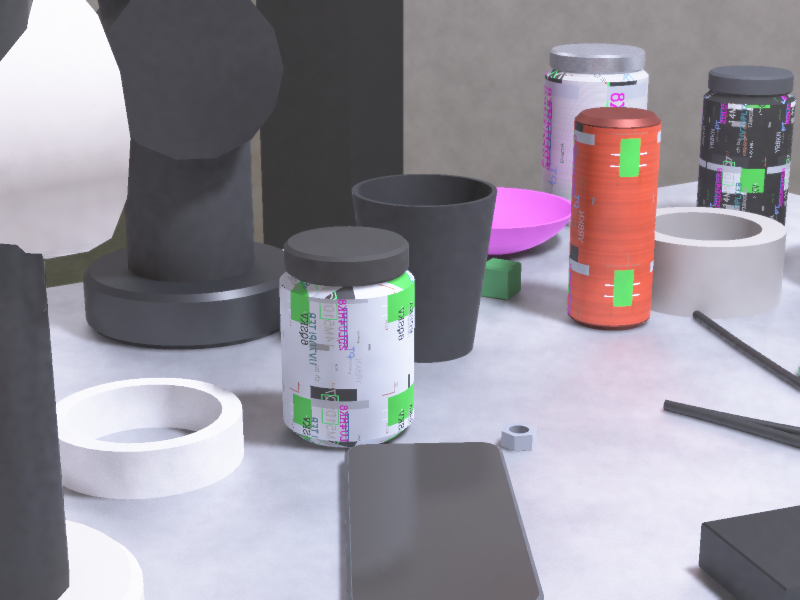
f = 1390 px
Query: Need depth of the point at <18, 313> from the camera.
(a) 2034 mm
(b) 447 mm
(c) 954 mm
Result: (b) 447 mm
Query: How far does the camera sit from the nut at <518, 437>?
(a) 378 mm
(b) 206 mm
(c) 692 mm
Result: (c) 692 mm
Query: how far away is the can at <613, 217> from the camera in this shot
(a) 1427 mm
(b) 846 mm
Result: (b) 846 mm
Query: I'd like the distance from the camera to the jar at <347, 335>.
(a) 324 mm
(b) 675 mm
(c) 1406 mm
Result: (b) 675 mm
